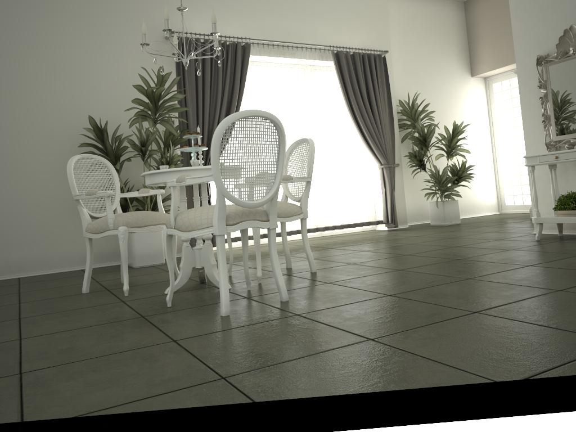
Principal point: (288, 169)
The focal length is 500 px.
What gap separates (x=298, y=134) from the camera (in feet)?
21.9

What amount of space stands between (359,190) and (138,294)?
421cm

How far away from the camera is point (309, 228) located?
6704mm

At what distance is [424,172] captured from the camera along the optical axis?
324 inches

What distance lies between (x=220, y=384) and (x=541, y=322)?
1299 millimetres

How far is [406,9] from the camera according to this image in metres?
8.38

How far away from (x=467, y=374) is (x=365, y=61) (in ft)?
20.0

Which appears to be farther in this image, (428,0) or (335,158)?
(428,0)

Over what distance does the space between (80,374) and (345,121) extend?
5.71 meters

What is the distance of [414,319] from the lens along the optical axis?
2.19 meters

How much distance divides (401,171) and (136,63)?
13.6 feet

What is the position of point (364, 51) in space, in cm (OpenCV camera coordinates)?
(116, -177, 748)

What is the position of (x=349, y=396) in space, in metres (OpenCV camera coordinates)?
(0.21, 0.76, 1.66)

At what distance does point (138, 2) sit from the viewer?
5907 millimetres

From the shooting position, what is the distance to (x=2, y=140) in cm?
510

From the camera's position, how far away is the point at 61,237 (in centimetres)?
528

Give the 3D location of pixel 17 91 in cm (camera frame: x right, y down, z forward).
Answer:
(-284, -81, 521)

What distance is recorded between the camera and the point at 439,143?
7.72 m

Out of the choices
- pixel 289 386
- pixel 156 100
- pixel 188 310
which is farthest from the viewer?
pixel 156 100

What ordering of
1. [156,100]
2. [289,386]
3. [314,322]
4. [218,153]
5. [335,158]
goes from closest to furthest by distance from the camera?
[289,386]
[314,322]
[218,153]
[156,100]
[335,158]

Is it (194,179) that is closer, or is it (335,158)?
(194,179)

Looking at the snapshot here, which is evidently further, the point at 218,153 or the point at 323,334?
the point at 218,153

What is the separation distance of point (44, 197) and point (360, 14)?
199 inches
